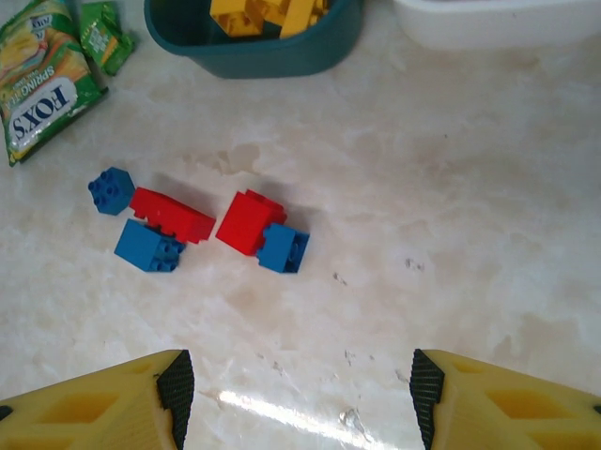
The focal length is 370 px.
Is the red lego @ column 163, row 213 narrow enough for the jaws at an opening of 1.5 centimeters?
No.
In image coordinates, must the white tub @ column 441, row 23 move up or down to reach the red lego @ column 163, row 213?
Down.
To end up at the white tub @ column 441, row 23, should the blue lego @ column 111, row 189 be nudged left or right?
Right.
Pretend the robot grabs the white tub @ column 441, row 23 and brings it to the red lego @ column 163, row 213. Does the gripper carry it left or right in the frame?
Left.
